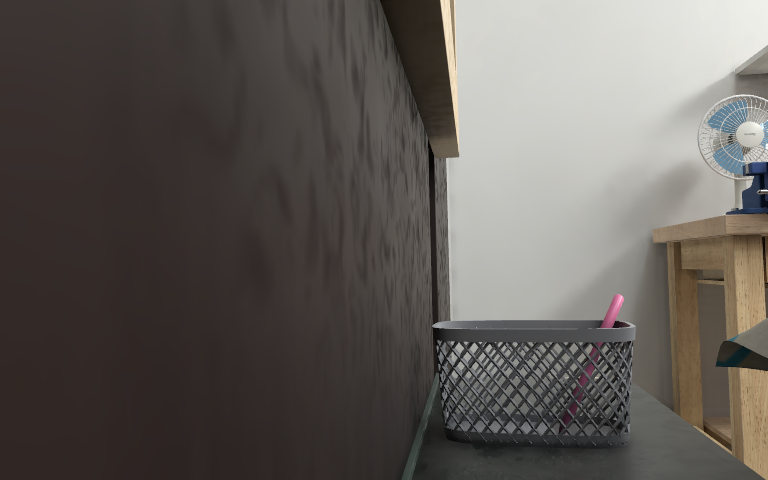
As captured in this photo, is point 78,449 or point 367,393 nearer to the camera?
point 78,449

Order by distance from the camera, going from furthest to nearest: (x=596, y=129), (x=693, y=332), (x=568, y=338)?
(x=596, y=129) → (x=693, y=332) → (x=568, y=338)

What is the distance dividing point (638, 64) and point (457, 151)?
155.9 centimetres

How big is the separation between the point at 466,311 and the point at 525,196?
46.9 cm

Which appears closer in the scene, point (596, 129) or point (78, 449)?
point (78, 449)

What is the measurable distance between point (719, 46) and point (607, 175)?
0.588m

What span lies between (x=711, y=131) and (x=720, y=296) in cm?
57.7

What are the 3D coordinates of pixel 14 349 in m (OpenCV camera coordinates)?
(-0.045, 0.013, 0.075)

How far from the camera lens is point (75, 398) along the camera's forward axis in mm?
86

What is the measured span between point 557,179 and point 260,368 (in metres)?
2.170

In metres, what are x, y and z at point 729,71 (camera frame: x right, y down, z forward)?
(1.206, -0.588, 2.145)

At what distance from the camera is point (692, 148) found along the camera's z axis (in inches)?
84.74

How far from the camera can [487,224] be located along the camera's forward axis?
2243 millimetres

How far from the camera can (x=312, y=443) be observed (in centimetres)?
21.0

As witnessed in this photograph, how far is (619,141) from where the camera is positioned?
2.188m

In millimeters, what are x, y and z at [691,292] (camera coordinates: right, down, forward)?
(1009, 172, 2017)

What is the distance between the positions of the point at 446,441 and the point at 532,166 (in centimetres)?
181.0

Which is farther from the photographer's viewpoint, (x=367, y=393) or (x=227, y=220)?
(x=367, y=393)

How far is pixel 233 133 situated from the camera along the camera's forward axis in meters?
0.147

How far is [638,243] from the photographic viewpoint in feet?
7.105

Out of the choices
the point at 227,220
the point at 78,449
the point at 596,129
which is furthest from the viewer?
the point at 596,129

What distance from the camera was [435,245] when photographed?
3.224 ft

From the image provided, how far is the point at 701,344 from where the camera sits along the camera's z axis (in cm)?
212.3
